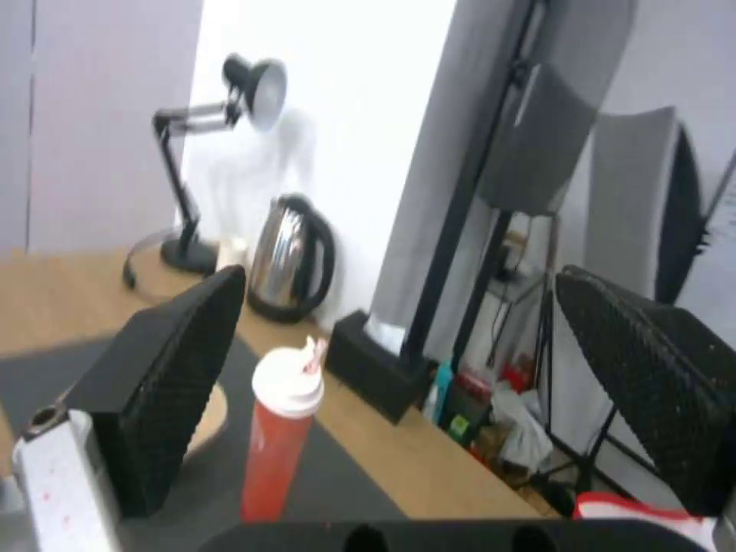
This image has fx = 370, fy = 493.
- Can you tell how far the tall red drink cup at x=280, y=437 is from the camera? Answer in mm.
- 450 millimetres.
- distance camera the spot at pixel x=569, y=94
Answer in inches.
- 35.4 inches.
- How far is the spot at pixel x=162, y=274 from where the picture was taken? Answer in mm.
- 926 millimetres.
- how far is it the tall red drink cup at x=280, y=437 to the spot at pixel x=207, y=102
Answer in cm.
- 105.5 centimetres.
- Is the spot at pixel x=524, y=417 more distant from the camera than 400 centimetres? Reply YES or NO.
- NO.
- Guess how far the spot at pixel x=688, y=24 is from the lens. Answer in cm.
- 218.7 centimetres.
